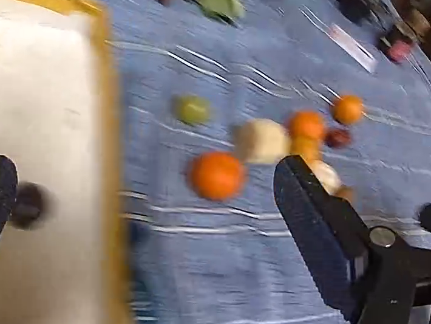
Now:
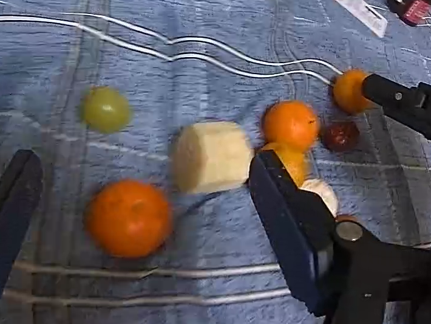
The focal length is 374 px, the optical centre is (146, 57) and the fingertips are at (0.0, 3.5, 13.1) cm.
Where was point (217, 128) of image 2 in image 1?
[266, 123]
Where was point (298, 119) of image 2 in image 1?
[313, 123]
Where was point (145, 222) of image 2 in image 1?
[226, 177]
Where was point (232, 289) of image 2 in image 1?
[278, 226]
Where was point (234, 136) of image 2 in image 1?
[277, 129]
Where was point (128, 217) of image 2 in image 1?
[221, 171]
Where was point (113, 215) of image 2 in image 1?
[205, 172]
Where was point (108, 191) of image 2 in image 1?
[200, 159]
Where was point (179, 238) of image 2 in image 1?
[244, 191]
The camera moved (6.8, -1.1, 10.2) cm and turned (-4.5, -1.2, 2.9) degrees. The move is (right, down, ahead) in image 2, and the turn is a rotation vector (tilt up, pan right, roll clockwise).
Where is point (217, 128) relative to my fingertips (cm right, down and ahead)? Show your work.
In image 1: (266, 123)
Lens distortion: too large to triangulate
Depth ~ 18.3 cm
Right of the camera ~ 3.6 cm
Down from the camera ~ 3.6 cm
From the fingertips = (right, down, depth) - fingertips = (3.6, 3.6, 18.3) - (0.0, 3.5, 13.1) = (3.6, 0.1, 5.2) cm
Between the fingers? no
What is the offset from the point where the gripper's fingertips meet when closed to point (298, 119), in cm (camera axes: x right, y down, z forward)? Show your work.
In image 1: (313, 123)
Lens distortion: large, but it has little effect on this depth
Without the rotation = (313, 123) rotated by (4.5, 1.2, -2.9) degrees = (323, 85)
Parallax in y = 85 - 119 = -34 px
Pixels from centre = 85 - 57 = 28 px
Depth = (focal length * move down - pixels from centre * move ahead) / parallax = (374 * (-1.1) - 28 * 10.2) / (-34) = (-411.4 - 285.6) / (-34) = -697 / (-34) = 20.5 cm
Right of the camera ~ 8.9 cm
Down from the camera ~ 3.7 cm
From the fingertips = (right, down, depth) - fingertips = (8.9, 3.7, 20.5) - (0.0, 3.5, 13.1) = (8.9, 0.2, 7.4) cm
Between the fingers? no
